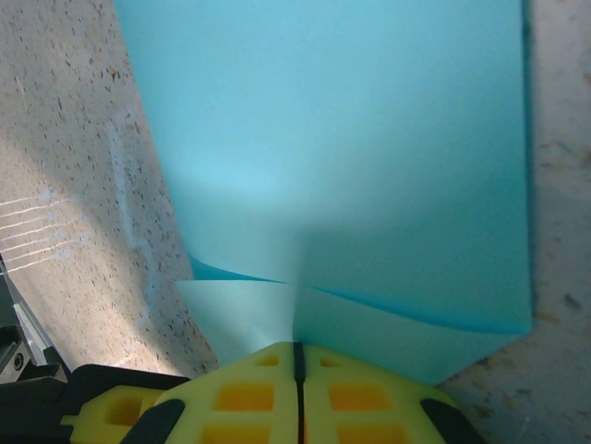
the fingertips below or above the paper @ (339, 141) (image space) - below
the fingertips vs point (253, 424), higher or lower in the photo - higher
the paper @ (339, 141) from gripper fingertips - 5.7 cm
